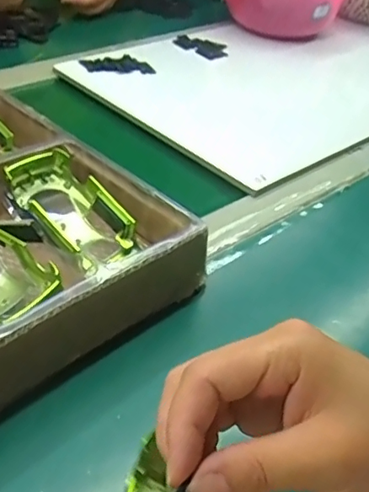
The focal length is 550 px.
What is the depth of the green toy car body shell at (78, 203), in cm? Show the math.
Edges: (22, 157), (122, 257)
Actual size ≈ 10.6 cm
Size in the image = √((122 - 22)² + (257 - 157)²) = 141 px
Distance from the camera = focal length × actual size / size in the image = 550 × 10.6 / 141 = 41.3 cm
